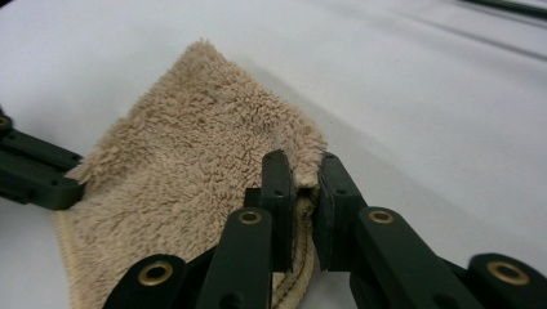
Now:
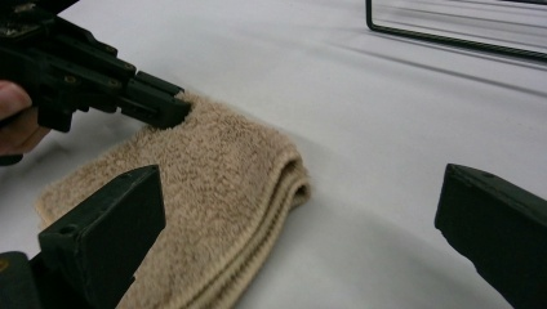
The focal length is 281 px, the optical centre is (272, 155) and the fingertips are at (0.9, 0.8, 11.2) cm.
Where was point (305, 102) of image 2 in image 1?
[364, 90]
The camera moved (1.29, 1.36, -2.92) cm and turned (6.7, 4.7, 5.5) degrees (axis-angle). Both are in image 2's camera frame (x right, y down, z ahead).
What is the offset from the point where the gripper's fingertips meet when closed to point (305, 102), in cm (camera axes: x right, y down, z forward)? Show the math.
Match in image 1: (364, 90)
Lens distortion: small
Corrected for the turn = (364, 90) rotated by (-6.7, -4.7, -5.5) degrees = (333, 118)
Disparity in x = 333 − 305 = 28 px
Pixels from centre = 333 − 272 = 61 px
Depth = (focal length × move right − pixels from centre × move ahead) / disparity = (281 × 1.29 − 61 × (-2.92)) / 28 = (362.49 − (-178.12)) / 28 = 540.61 / 28 = 19.3 cm
Right of the camera = (x − centre x) × depth / focal length = (305 − 272) × 19.3 / 281 = 2.3 cm
Down from the camera = (y − centre y) × depth / focal length = (102 − 155) × 19.3 / 281 = -3.6 cm
Offset = (right, down, depth) − fingertips = (2.3, -3.6, 19.3) − (0.9, 0.8, 11.2) = (1.4, -4.4, 8.1) cm
If I closed now, would that point be between the fingertips? no
